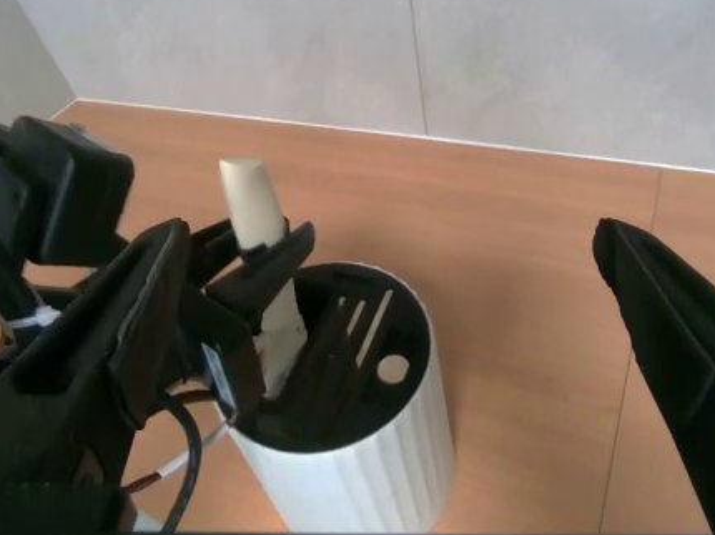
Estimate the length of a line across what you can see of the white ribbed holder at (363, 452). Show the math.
Real span ≈ 14.1 cm
Edges: (285, 517), (442, 387)
Apparent span = √((442 - 285)² + (517 - 387)²) = 204 px
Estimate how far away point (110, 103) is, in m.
1.124
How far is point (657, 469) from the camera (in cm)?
44.5
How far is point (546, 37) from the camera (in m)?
0.635
